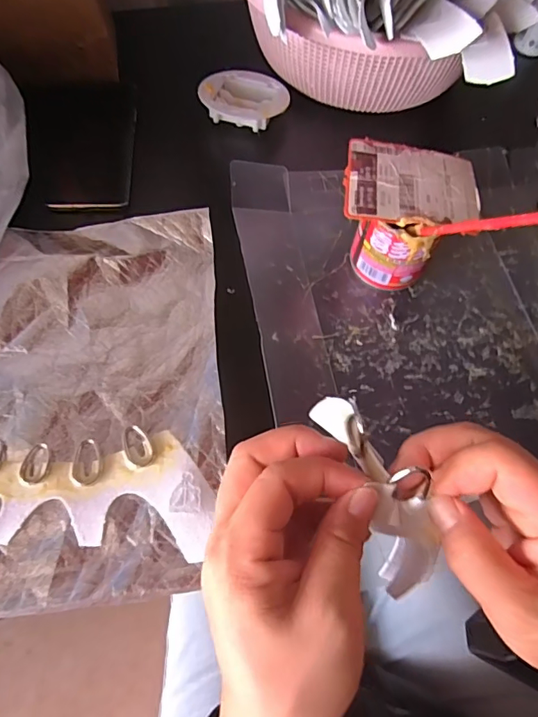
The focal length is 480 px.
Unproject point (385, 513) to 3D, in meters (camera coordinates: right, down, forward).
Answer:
(0.050, 0.067, 0.207)

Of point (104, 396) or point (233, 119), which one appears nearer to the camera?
point (104, 396)

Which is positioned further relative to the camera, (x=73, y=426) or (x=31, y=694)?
(x=31, y=694)

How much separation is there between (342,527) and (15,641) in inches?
38.85

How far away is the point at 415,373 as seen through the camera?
1.226ft

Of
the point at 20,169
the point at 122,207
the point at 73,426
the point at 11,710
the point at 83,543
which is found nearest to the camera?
the point at 83,543

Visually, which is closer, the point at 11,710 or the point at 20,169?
the point at 20,169

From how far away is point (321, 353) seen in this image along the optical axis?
0.38 metres

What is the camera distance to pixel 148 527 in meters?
0.32

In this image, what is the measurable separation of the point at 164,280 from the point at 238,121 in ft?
0.62

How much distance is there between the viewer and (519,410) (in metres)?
0.36

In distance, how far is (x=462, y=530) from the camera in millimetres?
194

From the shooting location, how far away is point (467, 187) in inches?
14.38

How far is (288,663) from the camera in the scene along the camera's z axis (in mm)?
166

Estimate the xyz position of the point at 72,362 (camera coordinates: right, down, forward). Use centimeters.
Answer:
(-15.0, 0.3, 36.4)

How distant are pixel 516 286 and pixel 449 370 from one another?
106mm

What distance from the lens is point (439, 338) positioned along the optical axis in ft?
1.27

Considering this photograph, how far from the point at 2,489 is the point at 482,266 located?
0.41m

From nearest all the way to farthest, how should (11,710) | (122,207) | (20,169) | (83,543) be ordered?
(83,543) → (20,169) → (122,207) → (11,710)

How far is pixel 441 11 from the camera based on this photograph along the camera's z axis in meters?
0.38

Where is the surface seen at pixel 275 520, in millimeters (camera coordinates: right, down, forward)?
(2, 63, 187)

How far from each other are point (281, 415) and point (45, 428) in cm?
16.8
